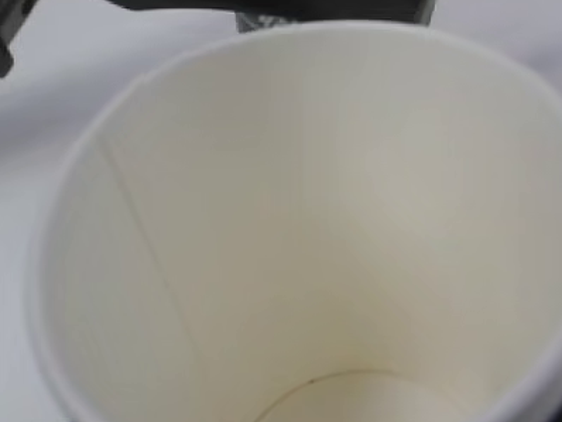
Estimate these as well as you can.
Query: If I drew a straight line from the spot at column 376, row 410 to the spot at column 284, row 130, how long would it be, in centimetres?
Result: ~7.4cm
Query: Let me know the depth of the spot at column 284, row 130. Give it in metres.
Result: I'd say 0.119m.
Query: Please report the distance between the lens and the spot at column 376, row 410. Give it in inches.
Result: 6.2in.
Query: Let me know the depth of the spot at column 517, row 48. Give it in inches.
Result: That's 13.7in.
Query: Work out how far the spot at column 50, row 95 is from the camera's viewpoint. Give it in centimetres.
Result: Estimated at 45.5cm.
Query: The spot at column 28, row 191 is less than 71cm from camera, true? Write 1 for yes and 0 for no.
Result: 1
